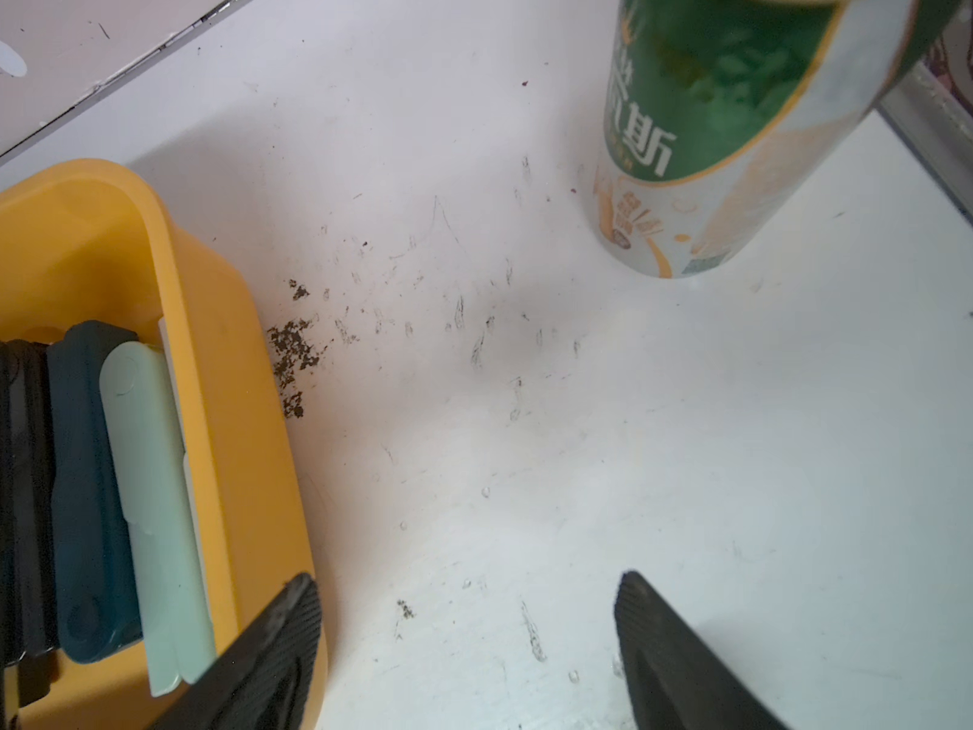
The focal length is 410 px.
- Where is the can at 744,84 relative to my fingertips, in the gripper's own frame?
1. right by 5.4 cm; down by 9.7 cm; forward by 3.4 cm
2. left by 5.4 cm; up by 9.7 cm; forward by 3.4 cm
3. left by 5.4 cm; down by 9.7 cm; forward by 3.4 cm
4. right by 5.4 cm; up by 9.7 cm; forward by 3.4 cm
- 4
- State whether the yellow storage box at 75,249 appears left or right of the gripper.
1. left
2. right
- 1
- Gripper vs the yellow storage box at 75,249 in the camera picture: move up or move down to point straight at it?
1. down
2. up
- 2
